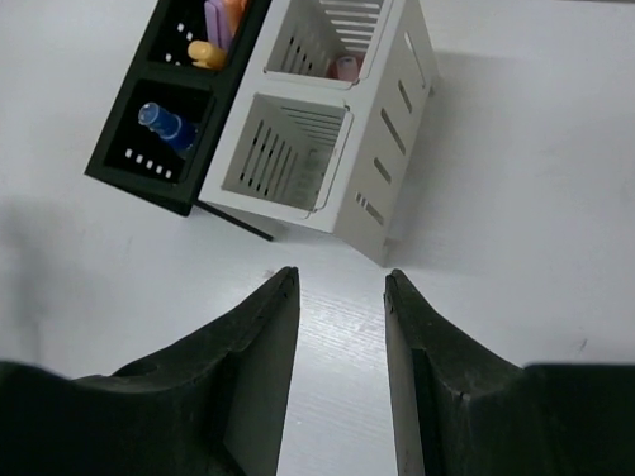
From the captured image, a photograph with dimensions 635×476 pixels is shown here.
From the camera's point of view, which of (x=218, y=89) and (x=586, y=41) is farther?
(x=586, y=41)

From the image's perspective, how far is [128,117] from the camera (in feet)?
1.331

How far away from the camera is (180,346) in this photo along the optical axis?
3.63 inches

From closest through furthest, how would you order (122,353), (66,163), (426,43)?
(426,43) → (122,353) → (66,163)

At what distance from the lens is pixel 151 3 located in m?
0.606

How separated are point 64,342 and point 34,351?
38mm

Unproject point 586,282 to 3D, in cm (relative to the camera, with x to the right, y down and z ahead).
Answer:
(20.7, 3.5, 36.7)

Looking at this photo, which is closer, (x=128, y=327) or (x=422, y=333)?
(x=422, y=333)

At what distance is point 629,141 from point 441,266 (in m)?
0.183

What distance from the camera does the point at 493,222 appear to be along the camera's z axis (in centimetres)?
40.4

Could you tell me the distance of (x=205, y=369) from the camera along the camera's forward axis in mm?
77

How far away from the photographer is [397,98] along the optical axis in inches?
14.19

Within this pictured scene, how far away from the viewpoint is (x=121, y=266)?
20.94 inches

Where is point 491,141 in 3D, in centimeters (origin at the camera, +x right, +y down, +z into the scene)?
(15.1, -8.4, 41.9)

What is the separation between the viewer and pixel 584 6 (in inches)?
16.26

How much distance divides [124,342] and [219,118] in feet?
0.868

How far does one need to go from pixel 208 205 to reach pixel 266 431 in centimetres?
28.0

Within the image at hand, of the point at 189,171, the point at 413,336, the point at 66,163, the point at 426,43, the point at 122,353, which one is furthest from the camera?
the point at 66,163

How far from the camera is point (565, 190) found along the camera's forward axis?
0.387 meters

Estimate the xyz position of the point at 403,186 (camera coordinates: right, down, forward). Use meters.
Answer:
(0.077, -0.046, 0.439)

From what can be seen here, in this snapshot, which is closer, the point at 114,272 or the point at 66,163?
the point at 114,272

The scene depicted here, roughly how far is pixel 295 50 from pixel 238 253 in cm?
19.8

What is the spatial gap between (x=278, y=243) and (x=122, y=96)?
0.593 feet
